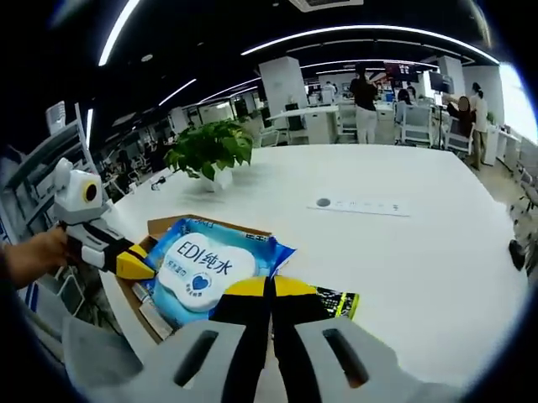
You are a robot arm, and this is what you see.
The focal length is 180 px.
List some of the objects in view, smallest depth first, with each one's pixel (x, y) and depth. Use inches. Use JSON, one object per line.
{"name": "blue wet wipes pack", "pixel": [196, 260], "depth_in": 5.9}
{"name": "cardboard box", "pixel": [156, 228], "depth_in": 16.4}
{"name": "white power strip", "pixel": [370, 206], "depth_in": 16.9}
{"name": "green potted plant", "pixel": [208, 153], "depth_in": 24.2}
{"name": "office chair", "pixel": [346, 117], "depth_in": 100.6}
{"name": "office chair", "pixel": [134, 176], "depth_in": 170.4}
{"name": "office chair", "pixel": [327, 95], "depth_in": 174.8}

